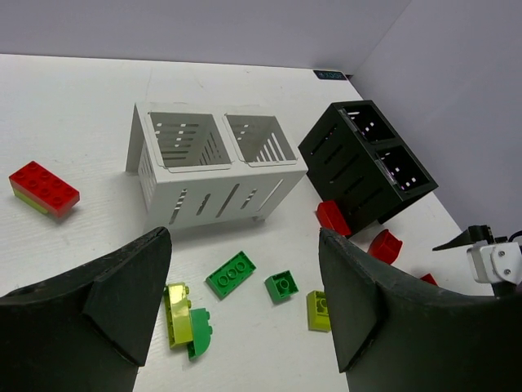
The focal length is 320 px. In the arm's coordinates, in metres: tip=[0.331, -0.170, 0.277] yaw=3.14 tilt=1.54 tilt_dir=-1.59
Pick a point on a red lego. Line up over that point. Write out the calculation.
Red lego: at (41, 188)
Spot straight below the gripper: (151, 351)
Error right in the picture: about -0.154 m
Error up in the picture: about 0.143 m
Picture right, in the arm's axes = (cos(yaw), sin(yaw)) = (cos(3.14), sin(3.14)) = (-1.000, 0.002)
Picture up, in the arm's axes = (-sin(yaw), cos(yaw)) = (-0.002, -1.000)
Move = error right * picture right + error up * picture up = -0.154 * (-1.000, 0.002) + 0.143 * (-0.002, -1.000) = (0.154, -0.143) m
New position = tip + move = (0.331, -0.170) + (0.154, -0.143) = (0.485, -0.313) m
Distance to move = sqrt(0.154^2 + (-0.143)^2) = 0.210 m
Lined up to begin with (within 0.02 m)? 0.210 >= 0.02, so no
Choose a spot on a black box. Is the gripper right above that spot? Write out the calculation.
Black box: at (363, 167)
Spot straight below the gripper: (151, 351)
Error right in the picture: about 0.245 m
Error up in the picture: about 0.256 m
Picture right, in the arm's axes = (cos(yaw), sin(yaw)) = (cos(3.14), sin(3.14)) = (-1.000, 0.002)
Picture up, in the arm's axes = (-sin(yaw), cos(yaw)) = (-0.002, -1.000)
Move = error right * picture right + error up * picture up = 0.245 * (-1.000, 0.002) + 0.256 * (-0.002, -1.000) = (-0.246, -0.256) m
New position = tip + move = (0.331, -0.170) + (-0.246, -0.256) = (0.085, -0.426) m
Distance to move = sqrt((-0.246)^2 + (-0.256)^2) = 0.355 m
Lined up (within 0.02 m)? 0.355 >= 0.02, so no
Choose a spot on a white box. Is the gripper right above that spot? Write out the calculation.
White box: at (191, 181)
Spot straight below the gripper: (151, 351)
Error right in the picture: about -0.008 m (measured in the arm's xy plane; from this camera angle, the point appears right of the landing spot)
Error up in the picture: about 0.133 m
Picture right, in the arm's axes = (cos(yaw), sin(yaw)) = (cos(3.14), sin(3.14)) = (-1.000, 0.002)
Picture up, in the arm's axes = (-sin(yaw), cos(yaw)) = (-0.002, -1.000)
Move = error right * picture right + error up * picture up = -0.008 * (-1.000, 0.002) + 0.133 * (-0.002, -1.000) = (0.008, -0.133) m
New position = tip + move = (0.331, -0.170) + (0.008, -0.133) = (0.339, -0.303) m
Distance to move = sqrt(0.008^2 + (-0.133)^2) = 0.133 m
Lined up (within 0.02 m)? 0.133 >= 0.02, so no
